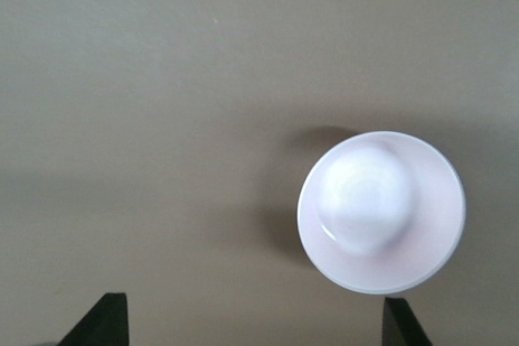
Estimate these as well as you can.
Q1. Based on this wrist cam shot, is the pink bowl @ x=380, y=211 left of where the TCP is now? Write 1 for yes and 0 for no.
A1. 0

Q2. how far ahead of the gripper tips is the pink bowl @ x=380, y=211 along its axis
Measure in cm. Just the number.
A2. 18.2

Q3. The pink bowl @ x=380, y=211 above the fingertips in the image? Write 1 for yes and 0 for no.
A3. 1

